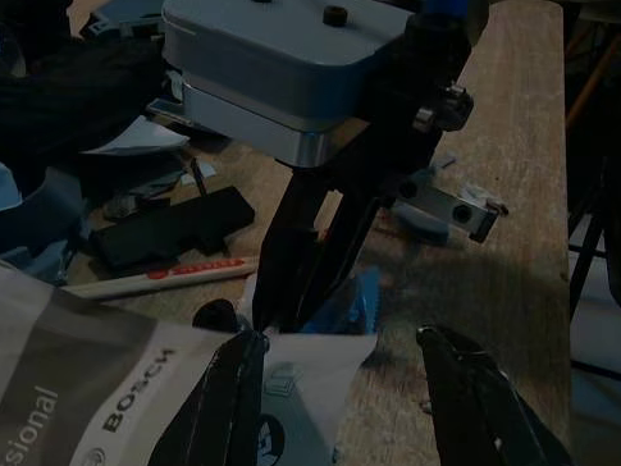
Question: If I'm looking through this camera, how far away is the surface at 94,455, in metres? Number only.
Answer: 0.143

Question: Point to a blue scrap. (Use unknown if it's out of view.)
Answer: 354,304

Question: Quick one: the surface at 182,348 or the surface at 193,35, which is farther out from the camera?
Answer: surface at 182,348

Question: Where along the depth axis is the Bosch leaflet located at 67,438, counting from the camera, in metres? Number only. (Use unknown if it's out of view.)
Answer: 0.148

